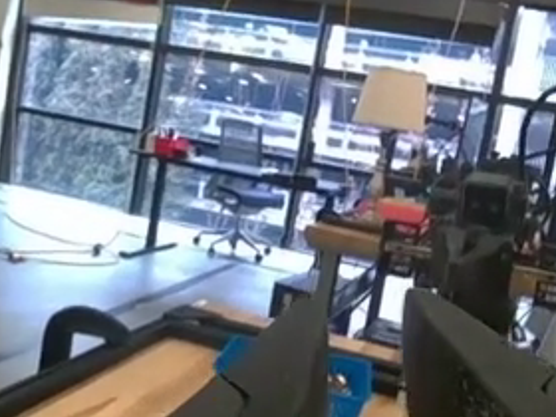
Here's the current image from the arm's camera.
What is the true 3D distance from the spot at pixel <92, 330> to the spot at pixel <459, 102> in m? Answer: I'd say 4.22 m.
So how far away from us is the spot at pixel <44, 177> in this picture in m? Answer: I'd say 5.53 m.
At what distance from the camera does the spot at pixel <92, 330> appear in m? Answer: 0.75 m or so.
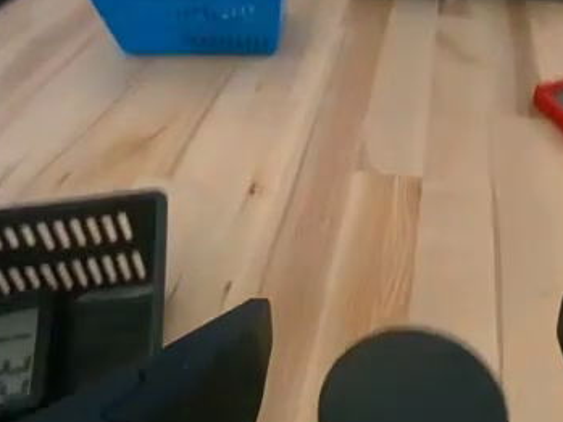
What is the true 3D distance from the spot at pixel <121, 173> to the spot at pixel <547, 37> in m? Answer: I'd say 0.37 m.
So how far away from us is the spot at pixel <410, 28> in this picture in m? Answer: I'd say 0.47 m.
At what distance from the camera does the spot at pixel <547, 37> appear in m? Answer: 0.44 m or so.
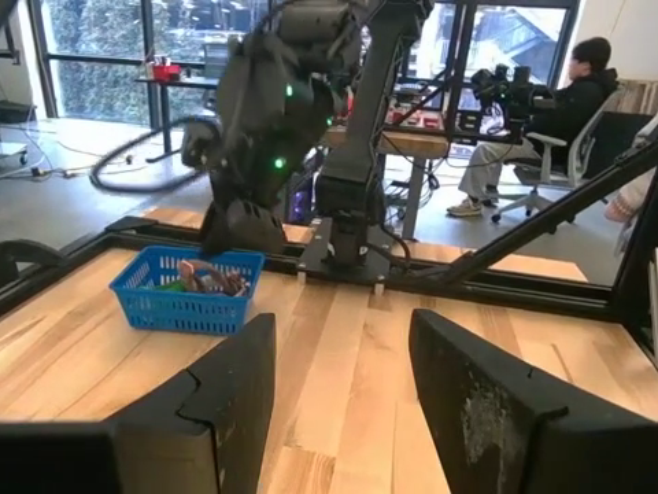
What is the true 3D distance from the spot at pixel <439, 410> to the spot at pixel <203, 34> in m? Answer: I'd say 4.94 m.
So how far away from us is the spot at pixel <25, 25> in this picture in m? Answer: I'd say 4.34 m.
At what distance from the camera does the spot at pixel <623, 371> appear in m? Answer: 0.49 m or so.
